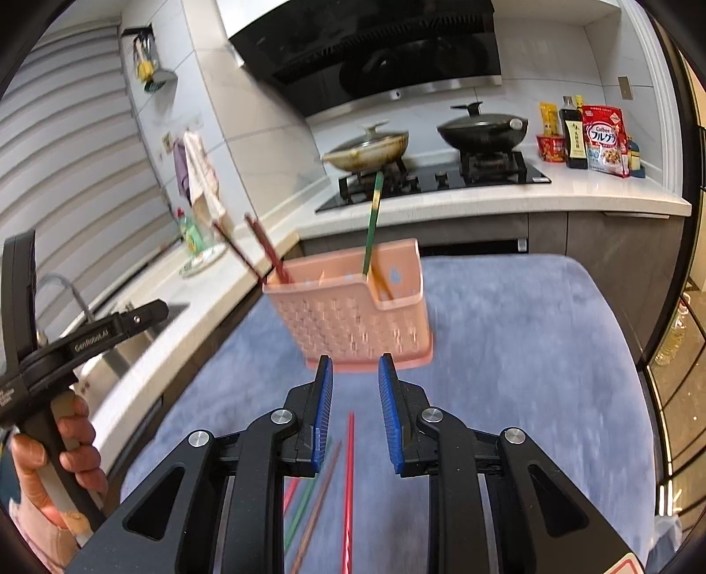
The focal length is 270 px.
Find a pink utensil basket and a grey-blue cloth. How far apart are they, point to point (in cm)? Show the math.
Pink utensil basket: pixel (336, 313), depth: about 30.6 cm
Grey-blue cloth: pixel (530, 347), depth: about 29.5 cm
Difference across the image: about 25.0 cm
Depth difference = 30.6 - 29.5 = 1.1 cm
Distance = sqrt(difference across the image^2 + depth difference^2) = sqrt(25.0^2 + 1.1^2) = 25.0 cm
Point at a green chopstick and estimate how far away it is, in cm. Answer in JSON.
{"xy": [366, 266], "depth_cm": 31.7}
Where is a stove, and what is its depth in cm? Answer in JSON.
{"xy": [484, 170], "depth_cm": 75.4}
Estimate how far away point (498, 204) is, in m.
0.572
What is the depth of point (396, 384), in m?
0.096
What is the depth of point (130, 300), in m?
0.767
